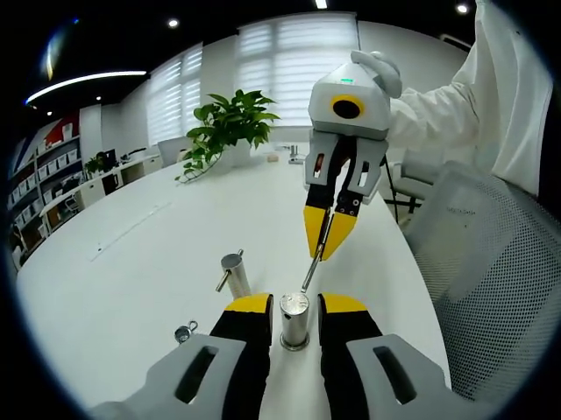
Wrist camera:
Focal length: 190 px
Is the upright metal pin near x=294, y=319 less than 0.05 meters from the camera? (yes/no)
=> No.
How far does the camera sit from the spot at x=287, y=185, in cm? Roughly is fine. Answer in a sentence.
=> The spot at x=287, y=185 appears at a camera distance of 53 centimeters.
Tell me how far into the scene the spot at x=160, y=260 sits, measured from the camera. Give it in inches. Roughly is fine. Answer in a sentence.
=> The spot at x=160, y=260 sits 9 inches from the camera.
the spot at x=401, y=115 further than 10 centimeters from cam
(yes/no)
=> Yes.
